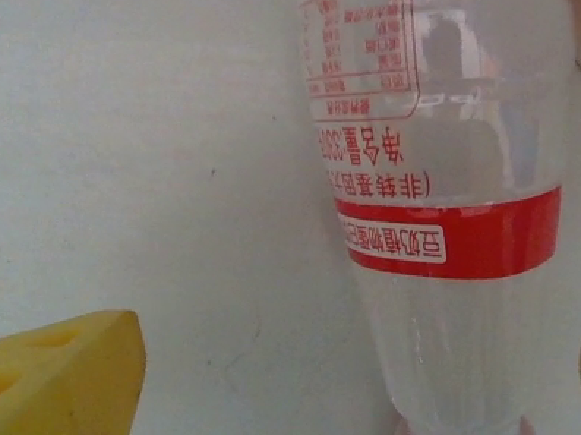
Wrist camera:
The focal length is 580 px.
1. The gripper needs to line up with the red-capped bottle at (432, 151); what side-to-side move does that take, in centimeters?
It's 1.2 centimeters to the right.
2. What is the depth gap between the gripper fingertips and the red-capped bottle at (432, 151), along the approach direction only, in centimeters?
The red-capped bottle at (432, 151) is 1.8 centimeters ahead.
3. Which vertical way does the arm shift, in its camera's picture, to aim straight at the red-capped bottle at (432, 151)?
Up, in the image.
